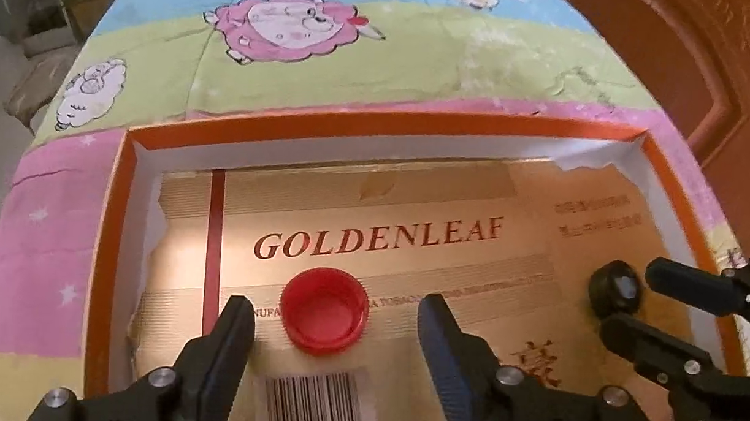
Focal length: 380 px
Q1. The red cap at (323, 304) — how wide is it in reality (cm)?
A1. 3.0

